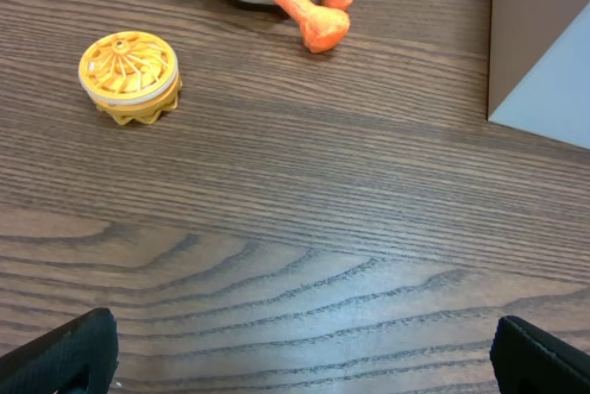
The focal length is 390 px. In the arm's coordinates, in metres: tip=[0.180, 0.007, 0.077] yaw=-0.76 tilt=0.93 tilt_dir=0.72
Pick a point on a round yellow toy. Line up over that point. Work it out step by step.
Round yellow toy: pixel (130, 77)
Going straight down, the gripper lands at: (280, 354)
Error right in the image ≈ -0.085 m
Error up in the image ≈ 0.130 m
Image right, in the arm's axes = (cos(yaw), sin(yaw)) = (cos(-0.76), sin(-0.76)) = (0.725, -0.689)
Image up, in the arm's axes = (-sin(yaw), cos(yaw)) = (0.689, 0.725)
Move = error right * image right + error up * image up = -0.085 * (0.725, -0.689) + 0.130 * (0.689, 0.725) = (0.028, 0.153) m
Target = tip + move = (0.180, 0.007) + (0.028, 0.153) = (0.208, 0.160) m
Distance to move = sqrt(0.028^2 + 0.153^2) = 0.156 m
Lined up to begin with (within 0.02 m)? 0.156 >= 0.02, so no
